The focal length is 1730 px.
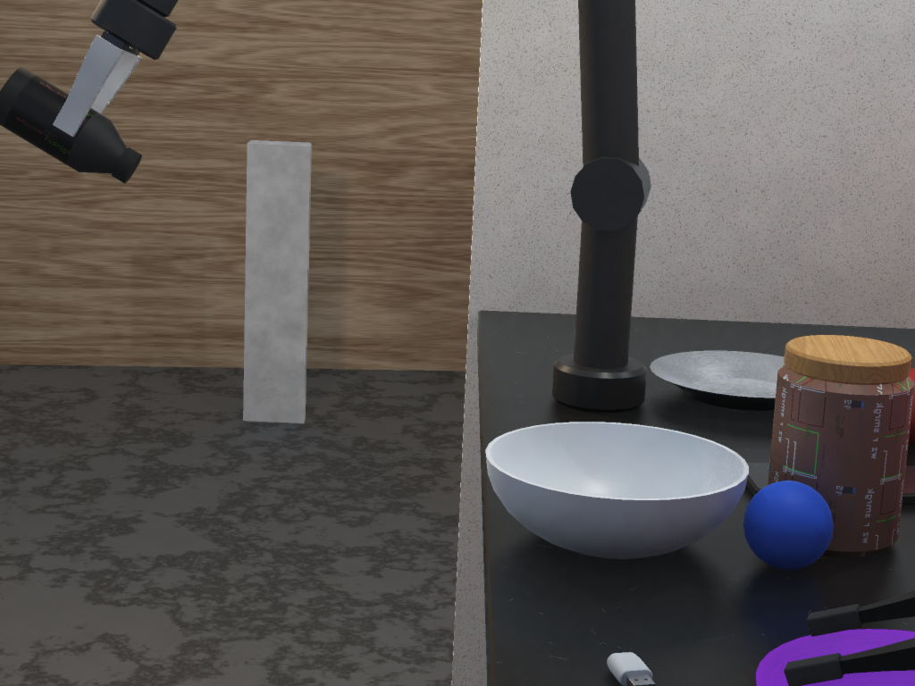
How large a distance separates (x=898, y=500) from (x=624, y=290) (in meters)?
0.38

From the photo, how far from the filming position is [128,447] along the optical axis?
11.667 ft

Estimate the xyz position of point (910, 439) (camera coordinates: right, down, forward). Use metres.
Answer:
(0.365, 0.077, 1.388)

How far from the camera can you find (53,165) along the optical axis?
4077 millimetres

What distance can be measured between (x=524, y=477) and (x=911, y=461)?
356 mm

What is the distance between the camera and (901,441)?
1130 millimetres

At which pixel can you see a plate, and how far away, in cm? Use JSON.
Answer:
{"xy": [724, 377], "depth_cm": 158.3}

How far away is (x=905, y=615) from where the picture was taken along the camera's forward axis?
65.8 cm

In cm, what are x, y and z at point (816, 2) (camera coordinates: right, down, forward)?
(36.7, -34.9, 176.6)

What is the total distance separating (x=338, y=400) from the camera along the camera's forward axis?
13.068 ft

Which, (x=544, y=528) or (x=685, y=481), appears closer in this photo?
(x=544, y=528)

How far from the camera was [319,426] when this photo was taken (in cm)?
376.9

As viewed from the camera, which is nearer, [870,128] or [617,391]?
[617,391]

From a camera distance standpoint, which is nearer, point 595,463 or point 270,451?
point 595,463

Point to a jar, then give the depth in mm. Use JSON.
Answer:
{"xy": [846, 433], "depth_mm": 1113}

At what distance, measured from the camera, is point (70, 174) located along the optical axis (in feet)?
13.41

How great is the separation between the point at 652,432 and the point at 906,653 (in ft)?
2.00

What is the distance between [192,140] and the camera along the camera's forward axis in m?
4.10

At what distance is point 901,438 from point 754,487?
152 millimetres
